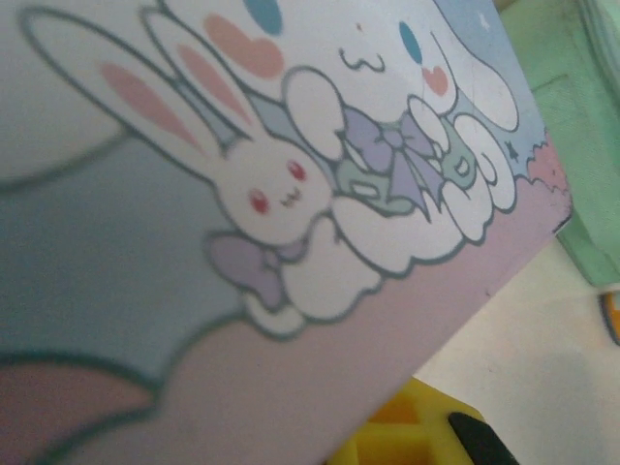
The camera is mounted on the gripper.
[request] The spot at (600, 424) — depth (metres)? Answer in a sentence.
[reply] The distance between the lens and the spot at (600, 424) is 0.27 metres.
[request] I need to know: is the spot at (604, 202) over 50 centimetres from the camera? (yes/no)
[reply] no
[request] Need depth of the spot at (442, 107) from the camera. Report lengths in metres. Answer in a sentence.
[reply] The distance from the camera to the spot at (442, 107) is 0.06 metres.
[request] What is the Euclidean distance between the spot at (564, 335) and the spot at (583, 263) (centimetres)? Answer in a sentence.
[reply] Going straight from the spot at (564, 335) to the spot at (583, 263) covers 10 centimetres.
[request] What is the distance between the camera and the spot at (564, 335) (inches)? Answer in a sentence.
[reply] Measured from the camera, the spot at (564, 335) is 11 inches away.
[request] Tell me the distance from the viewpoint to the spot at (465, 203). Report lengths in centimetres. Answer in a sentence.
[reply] From where the picture was taken, the spot at (465, 203) is about 6 centimetres away.
